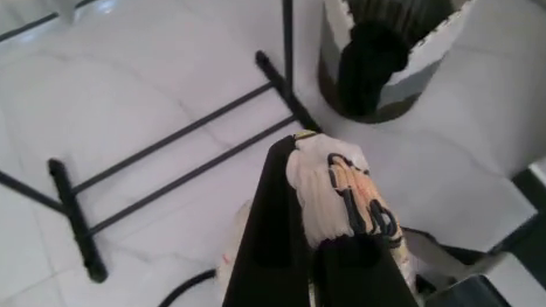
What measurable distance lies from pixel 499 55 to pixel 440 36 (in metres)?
0.64

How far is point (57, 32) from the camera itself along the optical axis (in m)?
1.38

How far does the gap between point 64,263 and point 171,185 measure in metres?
0.35

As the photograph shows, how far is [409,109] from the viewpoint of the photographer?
116.8 cm

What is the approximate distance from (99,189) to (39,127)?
1.074 ft

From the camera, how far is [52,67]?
1311 millimetres

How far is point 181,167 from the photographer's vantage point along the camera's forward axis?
112.1cm

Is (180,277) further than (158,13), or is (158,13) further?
(158,13)

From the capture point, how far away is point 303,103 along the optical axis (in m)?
1.20

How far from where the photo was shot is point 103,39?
135.3cm

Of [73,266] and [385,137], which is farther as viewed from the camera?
[385,137]

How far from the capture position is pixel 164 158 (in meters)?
1.14

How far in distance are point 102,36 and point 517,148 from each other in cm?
140.4

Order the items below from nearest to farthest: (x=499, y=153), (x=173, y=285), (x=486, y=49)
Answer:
(x=173, y=285) < (x=499, y=153) < (x=486, y=49)

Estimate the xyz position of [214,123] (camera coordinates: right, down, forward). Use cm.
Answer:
(-18.2, -9.4, 118.4)

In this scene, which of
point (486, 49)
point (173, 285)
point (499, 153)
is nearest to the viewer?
point (173, 285)

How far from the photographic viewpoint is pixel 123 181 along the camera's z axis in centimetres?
110.8

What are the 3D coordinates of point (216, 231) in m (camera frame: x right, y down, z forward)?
(-0.152, 0.214, 1.030)

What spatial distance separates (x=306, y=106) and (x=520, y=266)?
0.79 meters

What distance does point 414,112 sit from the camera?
1.17 meters

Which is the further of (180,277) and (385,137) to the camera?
(385,137)

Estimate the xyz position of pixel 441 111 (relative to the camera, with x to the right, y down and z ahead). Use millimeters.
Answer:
(511, -127, 1164)

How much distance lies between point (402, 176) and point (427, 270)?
1.289 ft
